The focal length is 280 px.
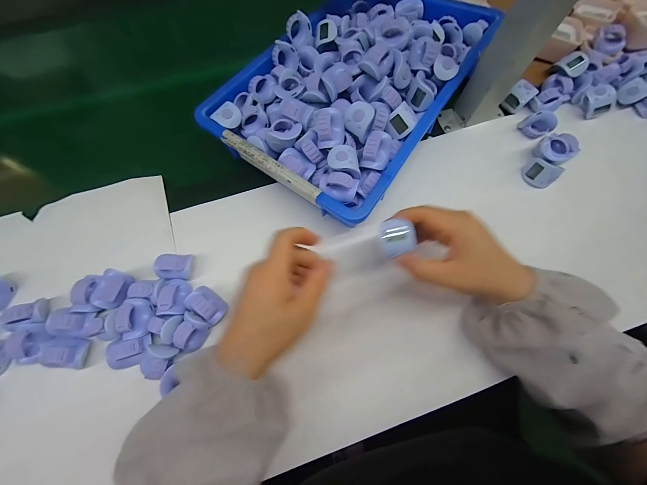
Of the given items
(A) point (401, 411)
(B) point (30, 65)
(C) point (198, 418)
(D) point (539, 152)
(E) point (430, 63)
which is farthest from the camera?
(B) point (30, 65)

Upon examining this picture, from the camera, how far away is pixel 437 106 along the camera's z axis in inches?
12.75

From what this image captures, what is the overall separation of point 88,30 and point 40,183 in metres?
0.700

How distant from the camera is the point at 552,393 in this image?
250 millimetres

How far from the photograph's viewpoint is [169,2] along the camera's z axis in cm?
119.0

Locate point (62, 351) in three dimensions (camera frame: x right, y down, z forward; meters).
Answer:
(-0.258, 0.108, 0.273)

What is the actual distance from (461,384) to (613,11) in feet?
1.994

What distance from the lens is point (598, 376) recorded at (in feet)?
0.774

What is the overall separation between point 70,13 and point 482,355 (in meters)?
1.737

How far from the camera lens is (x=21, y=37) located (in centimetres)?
103.7

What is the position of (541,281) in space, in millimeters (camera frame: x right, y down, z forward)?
(196, 35, 248)

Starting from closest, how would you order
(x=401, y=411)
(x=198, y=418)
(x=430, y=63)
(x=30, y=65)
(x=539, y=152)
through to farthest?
(x=198, y=418), (x=401, y=411), (x=430, y=63), (x=539, y=152), (x=30, y=65)

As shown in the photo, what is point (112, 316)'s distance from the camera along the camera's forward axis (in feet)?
0.929

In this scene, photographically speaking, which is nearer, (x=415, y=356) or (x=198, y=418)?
(x=198, y=418)

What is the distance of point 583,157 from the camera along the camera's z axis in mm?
498

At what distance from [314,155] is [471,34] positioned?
0.932ft

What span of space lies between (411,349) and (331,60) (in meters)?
0.372

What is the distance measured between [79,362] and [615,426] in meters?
0.504

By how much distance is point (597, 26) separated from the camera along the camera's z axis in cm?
41.0

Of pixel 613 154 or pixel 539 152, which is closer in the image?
pixel 539 152

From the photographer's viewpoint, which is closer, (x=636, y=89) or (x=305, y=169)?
(x=305, y=169)

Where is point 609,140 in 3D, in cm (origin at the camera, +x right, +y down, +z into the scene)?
(47.5, -16.9, 45.8)

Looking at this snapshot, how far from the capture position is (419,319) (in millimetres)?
322
